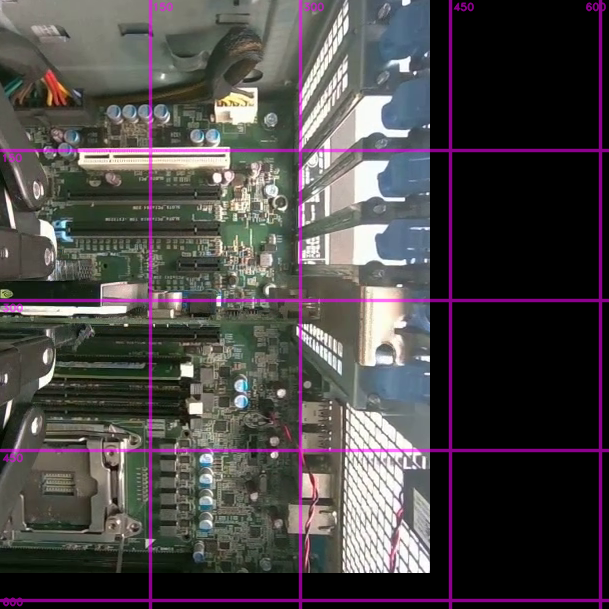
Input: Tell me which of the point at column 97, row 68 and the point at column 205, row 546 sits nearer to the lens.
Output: point at column 97, row 68
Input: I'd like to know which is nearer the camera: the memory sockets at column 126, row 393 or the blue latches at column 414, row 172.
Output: blue latches
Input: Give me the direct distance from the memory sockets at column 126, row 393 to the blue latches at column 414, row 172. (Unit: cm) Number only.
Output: 19.2
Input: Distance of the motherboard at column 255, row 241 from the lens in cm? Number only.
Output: 23.5
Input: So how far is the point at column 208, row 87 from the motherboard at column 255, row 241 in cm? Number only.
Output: 8.9
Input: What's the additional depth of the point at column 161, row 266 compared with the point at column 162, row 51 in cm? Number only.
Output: 4.7
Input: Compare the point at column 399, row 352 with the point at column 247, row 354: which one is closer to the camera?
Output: point at column 399, row 352
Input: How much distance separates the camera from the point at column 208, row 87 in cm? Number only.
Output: 18.2
